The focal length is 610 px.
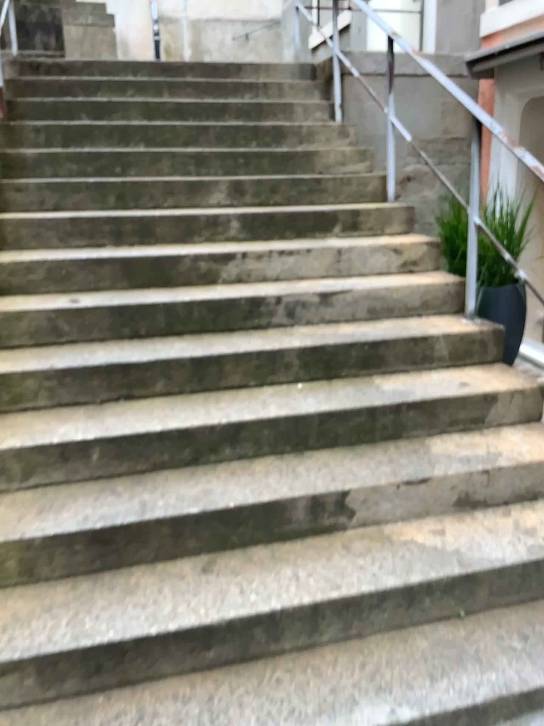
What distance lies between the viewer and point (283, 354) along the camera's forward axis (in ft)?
8.95

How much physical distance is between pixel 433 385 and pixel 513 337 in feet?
4.23

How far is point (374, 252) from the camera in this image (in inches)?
132

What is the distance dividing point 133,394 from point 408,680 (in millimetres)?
1389

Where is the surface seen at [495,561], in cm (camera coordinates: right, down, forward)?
(73, 67, 199)

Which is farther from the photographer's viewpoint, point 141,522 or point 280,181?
point 280,181

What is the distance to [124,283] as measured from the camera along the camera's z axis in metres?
2.90

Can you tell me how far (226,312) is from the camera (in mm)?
2877

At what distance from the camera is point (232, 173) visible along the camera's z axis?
3783 millimetres

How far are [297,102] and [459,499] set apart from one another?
11.2ft

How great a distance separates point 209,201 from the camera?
3525 millimetres

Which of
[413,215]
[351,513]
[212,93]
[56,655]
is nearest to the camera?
[56,655]

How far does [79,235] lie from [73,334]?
758 millimetres

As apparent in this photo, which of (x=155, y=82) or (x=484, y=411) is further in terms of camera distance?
(x=155, y=82)

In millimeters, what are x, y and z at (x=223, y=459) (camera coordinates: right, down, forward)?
(-175, 387, 2264)

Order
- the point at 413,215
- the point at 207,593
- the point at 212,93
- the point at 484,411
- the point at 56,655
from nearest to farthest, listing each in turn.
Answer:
the point at 56,655, the point at 207,593, the point at 484,411, the point at 413,215, the point at 212,93

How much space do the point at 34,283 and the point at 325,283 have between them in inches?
55.3

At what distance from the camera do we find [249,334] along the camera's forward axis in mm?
2785

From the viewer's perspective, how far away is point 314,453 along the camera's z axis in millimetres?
2289

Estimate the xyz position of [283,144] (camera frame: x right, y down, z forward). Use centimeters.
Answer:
(8, -141, 409)

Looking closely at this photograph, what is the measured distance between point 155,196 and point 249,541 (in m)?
2.20

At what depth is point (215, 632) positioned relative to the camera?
5.88 feet

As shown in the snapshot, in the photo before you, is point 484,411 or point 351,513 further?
point 484,411
